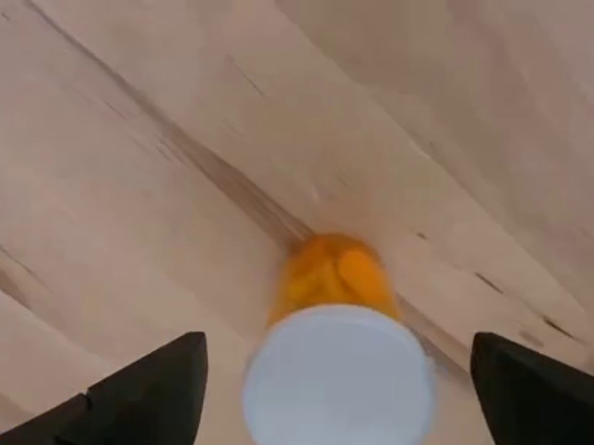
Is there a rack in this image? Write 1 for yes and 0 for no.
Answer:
0
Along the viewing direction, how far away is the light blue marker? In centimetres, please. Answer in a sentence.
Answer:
I can't spot any light blue marker.
